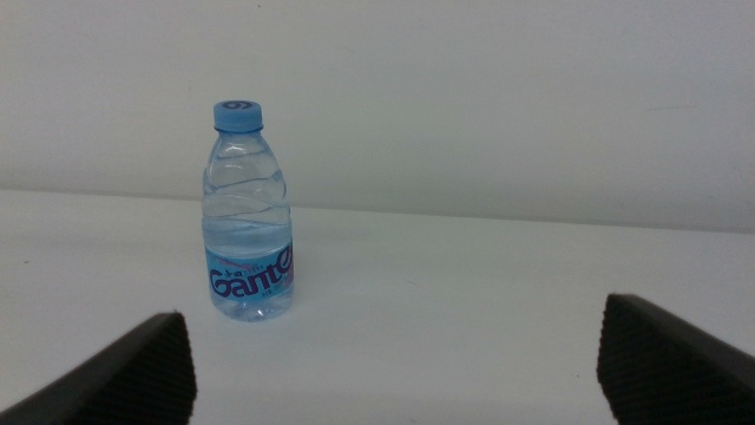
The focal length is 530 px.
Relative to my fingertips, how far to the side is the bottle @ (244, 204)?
10.3 cm to the left

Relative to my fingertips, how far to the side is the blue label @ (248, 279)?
10.4 cm to the left

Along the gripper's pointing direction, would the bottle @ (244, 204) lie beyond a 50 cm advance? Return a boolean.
false

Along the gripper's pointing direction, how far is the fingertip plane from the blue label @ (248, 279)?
26.4 cm

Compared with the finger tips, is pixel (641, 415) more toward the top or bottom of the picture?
bottom

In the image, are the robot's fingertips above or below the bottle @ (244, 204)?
below

